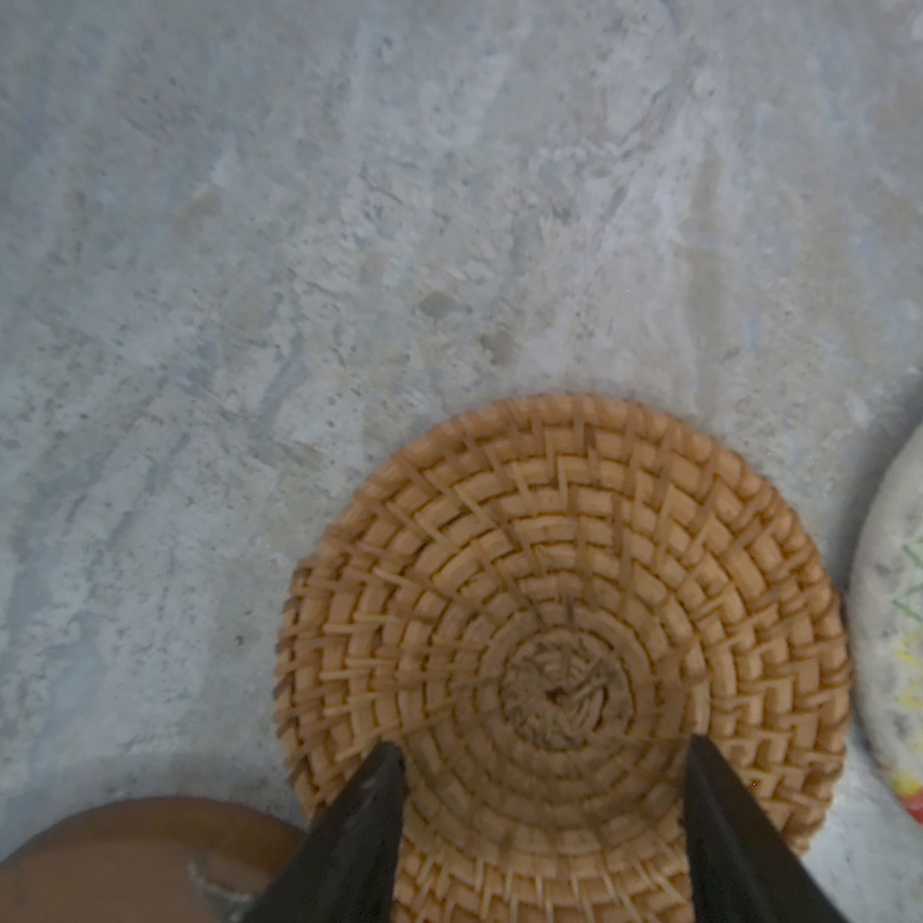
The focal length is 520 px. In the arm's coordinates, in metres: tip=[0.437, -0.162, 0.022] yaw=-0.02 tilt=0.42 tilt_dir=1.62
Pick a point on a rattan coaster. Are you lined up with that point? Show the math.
Rattan coaster: at (564, 598)
Going straight down, the gripper lands at: (530, 761)
Offset right in the image ≈ 0.006 m
Offset up in the image ≈ 0.030 m
Image right, in the arm's axes = (cos(yaw), sin(yaw)) = (cos(-0.02), sin(-0.02)) = (1.000, -0.020)
Image up, in the arm's axes = (-sin(yaw), cos(yaw)) = (0.020, 1.000)
Move = offset right × image right + offset up × image up = 0.006 × (1.000, -0.020) + 0.030 × (0.020, 1.000) = (0.007, 0.030) m
Target = tip + move = (0.437, -0.162) + (0.007, 0.030) = (0.444, -0.132) m
Length of the move = √(0.007² + 0.030²) = 0.031 m
Lined up (within 0.02 m)? 0.031 ≥ 0.02, so no
